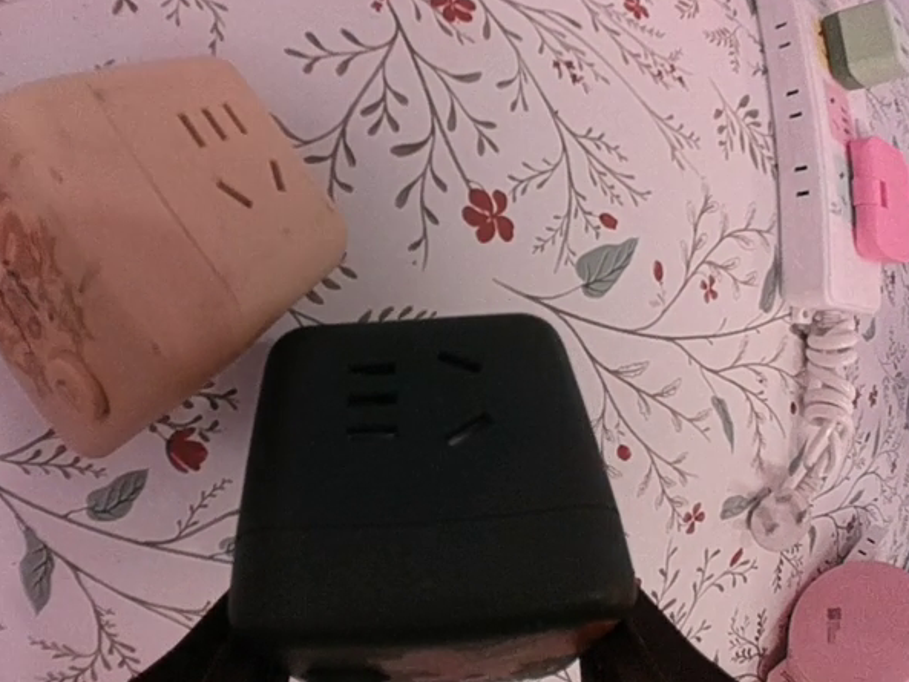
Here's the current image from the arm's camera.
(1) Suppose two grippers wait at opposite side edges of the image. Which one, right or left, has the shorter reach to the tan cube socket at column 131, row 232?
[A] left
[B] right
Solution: A
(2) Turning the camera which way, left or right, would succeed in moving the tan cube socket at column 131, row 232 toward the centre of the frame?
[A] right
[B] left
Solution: B
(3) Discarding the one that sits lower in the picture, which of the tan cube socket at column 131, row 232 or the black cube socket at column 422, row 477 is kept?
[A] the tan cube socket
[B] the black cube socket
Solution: A
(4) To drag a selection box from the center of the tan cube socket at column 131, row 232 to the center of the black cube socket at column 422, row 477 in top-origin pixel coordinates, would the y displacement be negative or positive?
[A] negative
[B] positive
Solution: B
